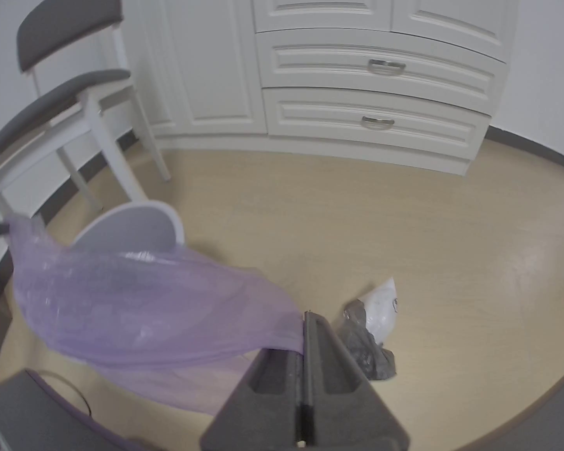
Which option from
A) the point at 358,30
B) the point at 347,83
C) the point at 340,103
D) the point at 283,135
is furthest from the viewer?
the point at 283,135

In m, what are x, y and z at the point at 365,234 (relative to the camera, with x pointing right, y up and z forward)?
(0.210, -0.024, 0.484)

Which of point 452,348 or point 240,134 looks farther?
point 240,134

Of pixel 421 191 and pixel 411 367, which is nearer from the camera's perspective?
pixel 411 367

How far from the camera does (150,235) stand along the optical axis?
0.965 feet

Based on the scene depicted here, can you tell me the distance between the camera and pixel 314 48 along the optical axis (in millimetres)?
454

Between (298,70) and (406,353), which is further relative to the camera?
(298,70)

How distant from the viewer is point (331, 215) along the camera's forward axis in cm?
54.0

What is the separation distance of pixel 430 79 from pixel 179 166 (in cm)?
98.7

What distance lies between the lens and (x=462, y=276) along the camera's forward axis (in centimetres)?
36.4

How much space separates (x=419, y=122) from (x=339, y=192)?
0.363 m

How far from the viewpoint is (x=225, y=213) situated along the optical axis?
589mm

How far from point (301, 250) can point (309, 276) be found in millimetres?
70

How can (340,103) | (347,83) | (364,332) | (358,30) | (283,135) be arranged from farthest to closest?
(283,135)
(340,103)
(347,83)
(358,30)
(364,332)

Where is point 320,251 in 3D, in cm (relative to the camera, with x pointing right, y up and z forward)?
(9.1, -6.1, 46.9)

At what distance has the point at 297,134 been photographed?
2.311ft

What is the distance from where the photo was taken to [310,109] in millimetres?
616

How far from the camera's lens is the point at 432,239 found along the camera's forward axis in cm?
44.4

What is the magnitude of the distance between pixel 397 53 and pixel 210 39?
59.3cm

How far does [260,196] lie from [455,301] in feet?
1.939

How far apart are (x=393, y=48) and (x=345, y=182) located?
43.8cm

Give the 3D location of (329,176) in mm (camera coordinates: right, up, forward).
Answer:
(159, 167, 659)

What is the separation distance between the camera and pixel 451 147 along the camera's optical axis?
53.1 centimetres
